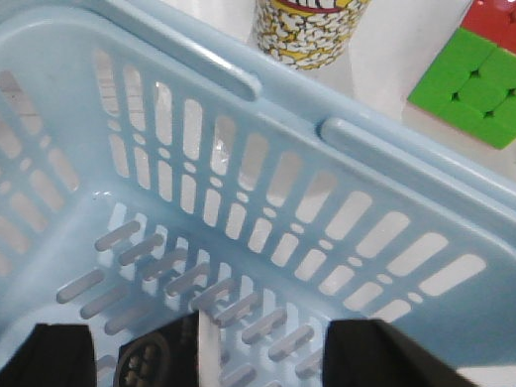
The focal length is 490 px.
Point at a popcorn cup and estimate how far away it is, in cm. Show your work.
Location: (311, 24)
Opposite edges: (254, 35), (351, 35)
Span in pixels = 351 - 254 = 97 px
Physical span ~ 8.1 cm
Distance from the camera = focal length * physical span / span in pixels = 490 * 8.1 / 97 = 40.9 cm
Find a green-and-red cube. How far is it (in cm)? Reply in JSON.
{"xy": [469, 69], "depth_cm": 36.3}
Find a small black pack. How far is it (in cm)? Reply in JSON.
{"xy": [159, 372], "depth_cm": 27.4}
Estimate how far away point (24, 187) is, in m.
0.311
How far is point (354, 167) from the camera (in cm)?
21.8
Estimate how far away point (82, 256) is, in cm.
36.9
